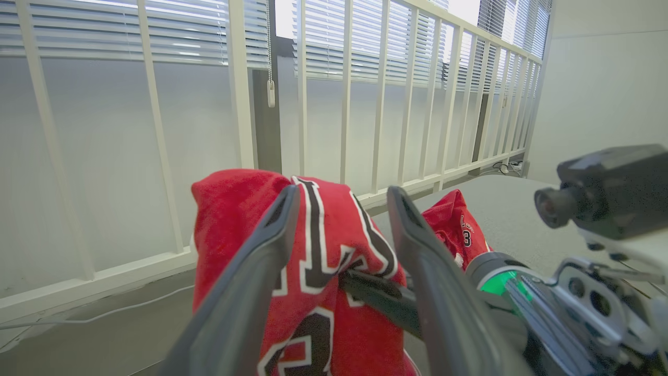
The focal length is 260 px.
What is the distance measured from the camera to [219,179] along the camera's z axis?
0.120m

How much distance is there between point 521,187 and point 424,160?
494 mm

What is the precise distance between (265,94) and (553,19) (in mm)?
2495

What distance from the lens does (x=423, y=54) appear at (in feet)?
4.044

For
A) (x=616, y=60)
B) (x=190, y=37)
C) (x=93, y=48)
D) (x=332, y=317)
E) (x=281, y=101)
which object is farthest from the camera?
(x=616, y=60)

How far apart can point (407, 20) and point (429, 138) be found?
0.624 meters

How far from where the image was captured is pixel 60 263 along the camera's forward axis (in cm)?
69.6

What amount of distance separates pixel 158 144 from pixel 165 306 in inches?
18.99

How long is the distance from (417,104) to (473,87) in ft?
1.878

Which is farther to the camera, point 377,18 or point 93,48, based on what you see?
point 377,18

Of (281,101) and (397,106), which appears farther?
(397,106)

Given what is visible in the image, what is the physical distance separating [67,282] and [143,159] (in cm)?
37.8

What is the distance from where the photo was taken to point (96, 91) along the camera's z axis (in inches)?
26.36

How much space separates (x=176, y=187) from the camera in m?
0.852

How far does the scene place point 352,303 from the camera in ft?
0.375

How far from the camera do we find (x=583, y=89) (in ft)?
6.207

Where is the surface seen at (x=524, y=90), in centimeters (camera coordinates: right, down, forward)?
(158.4, -74.1, 206.6)

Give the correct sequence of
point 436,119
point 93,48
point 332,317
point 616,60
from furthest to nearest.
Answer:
1. point 616,60
2. point 436,119
3. point 93,48
4. point 332,317

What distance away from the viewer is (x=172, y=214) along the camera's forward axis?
0.647 metres

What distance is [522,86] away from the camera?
79.34 inches

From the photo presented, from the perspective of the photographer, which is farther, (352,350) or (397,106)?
(397,106)

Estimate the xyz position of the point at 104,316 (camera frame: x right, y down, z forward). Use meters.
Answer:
(-0.638, 0.382, 0.680)

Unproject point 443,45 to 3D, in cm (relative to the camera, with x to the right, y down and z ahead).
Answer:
(56.9, -69.2, 130.5)
